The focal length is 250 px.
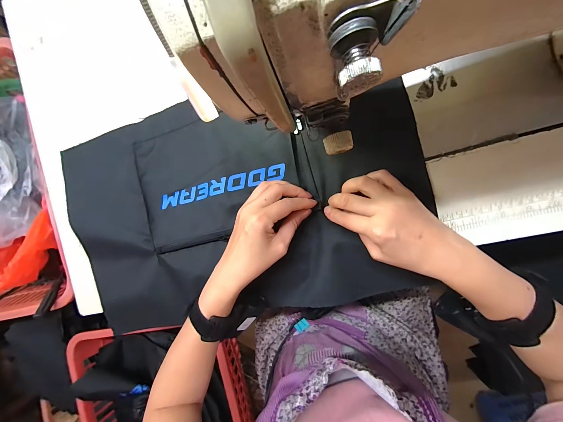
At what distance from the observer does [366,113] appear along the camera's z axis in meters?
0.298

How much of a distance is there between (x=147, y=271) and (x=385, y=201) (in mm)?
340

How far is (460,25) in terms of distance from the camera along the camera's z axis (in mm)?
101

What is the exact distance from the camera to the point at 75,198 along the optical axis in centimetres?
37.9

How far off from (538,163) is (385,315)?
0.319m

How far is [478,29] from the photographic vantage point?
4.11 inches

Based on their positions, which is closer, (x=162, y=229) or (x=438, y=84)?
(x=438, y=84)

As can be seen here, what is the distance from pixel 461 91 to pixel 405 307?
1.151 ft

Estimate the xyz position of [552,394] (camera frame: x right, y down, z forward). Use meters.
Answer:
(0.278, 0.189, 0.252)

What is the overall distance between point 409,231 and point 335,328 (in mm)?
264

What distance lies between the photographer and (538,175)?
270 millimetres

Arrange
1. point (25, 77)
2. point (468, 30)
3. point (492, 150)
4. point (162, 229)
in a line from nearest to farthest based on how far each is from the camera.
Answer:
point (468, 30) → point (492, 150) → point (162, 229) → point (25, 77)

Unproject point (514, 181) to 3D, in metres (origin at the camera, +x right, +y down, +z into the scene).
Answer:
(0.259, -0.033, 0.273)

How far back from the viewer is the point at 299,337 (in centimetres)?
43.1

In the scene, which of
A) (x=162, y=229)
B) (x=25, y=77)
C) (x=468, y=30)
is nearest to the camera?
(x=468, y=30)

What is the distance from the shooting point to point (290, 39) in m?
0.095

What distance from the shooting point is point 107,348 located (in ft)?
1.915

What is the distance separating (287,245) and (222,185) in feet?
0.387

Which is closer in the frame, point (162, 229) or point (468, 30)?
point (468, 30)

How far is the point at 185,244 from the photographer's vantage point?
0.344m

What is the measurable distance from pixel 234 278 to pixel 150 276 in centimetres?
17.5

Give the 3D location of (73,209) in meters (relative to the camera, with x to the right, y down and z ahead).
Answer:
(-0.321, -0.003, 0.379)

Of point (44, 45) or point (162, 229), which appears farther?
point (44, 45)
